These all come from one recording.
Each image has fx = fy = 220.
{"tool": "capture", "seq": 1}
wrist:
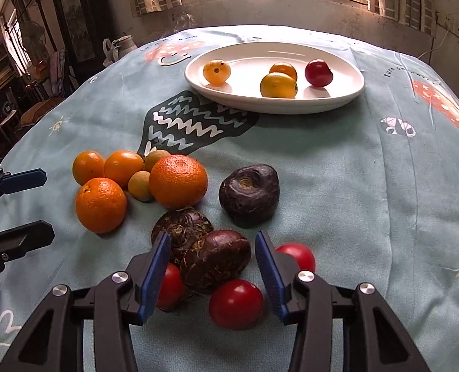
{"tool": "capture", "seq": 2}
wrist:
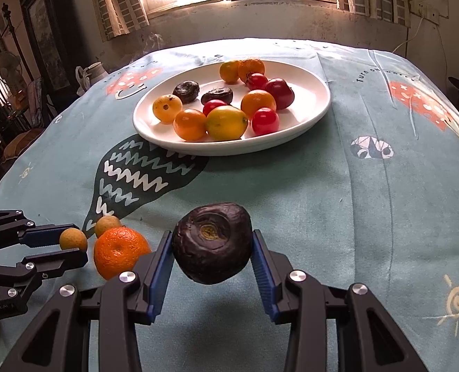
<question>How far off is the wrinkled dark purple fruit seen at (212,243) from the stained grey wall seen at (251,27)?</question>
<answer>111.4cm</answer>
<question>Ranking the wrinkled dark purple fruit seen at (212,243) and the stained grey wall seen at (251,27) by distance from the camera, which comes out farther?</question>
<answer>the stained grey wall</answer>
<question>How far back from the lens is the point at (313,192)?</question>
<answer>16.5cm</answer>
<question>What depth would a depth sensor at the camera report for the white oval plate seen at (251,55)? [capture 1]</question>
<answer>33.8cm</answer>
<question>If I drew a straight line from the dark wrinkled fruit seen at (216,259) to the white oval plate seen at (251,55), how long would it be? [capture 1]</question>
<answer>36.3cm</answer>
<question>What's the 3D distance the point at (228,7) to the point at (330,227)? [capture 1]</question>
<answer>123.2cm</answer>
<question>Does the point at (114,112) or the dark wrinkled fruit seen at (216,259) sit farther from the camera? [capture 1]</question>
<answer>the point at (114,112)</answer>
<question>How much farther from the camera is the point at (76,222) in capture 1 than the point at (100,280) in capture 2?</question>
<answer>2.5cm</answer>
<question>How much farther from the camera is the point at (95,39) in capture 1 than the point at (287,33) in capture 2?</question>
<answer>21.5cm</answer>
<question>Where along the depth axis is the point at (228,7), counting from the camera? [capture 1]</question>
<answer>85.9cm</answer>
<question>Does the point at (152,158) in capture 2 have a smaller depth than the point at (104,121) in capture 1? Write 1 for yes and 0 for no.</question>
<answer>1</answer>
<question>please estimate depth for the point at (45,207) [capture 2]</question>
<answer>20.6cm</answer>
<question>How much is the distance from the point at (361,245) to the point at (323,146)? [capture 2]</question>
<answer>10.7cm</answer>
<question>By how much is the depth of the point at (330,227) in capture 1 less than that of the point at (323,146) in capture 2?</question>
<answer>6.4cm</answer>
